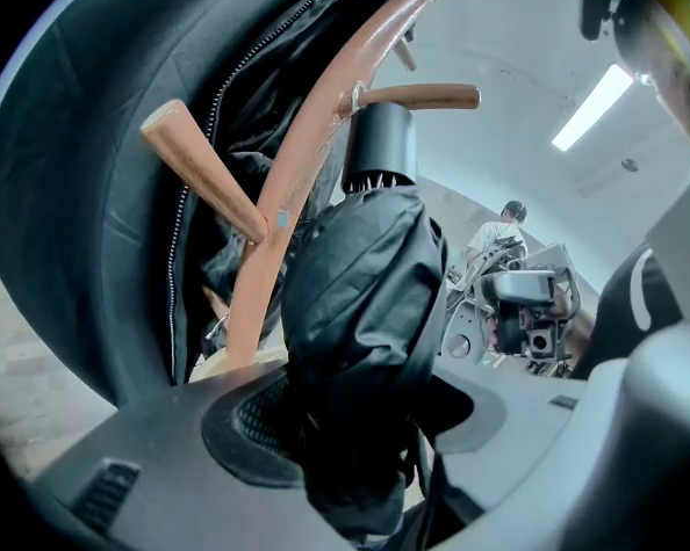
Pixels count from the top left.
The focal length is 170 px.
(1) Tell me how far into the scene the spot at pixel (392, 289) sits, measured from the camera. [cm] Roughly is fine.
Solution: 7
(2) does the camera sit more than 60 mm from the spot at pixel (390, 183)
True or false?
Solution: True.
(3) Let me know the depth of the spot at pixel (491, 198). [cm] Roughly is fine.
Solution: 229
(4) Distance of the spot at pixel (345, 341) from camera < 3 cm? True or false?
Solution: False.
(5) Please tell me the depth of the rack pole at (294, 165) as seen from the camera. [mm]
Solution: 101
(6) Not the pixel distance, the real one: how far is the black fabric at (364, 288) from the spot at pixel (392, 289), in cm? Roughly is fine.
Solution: 1
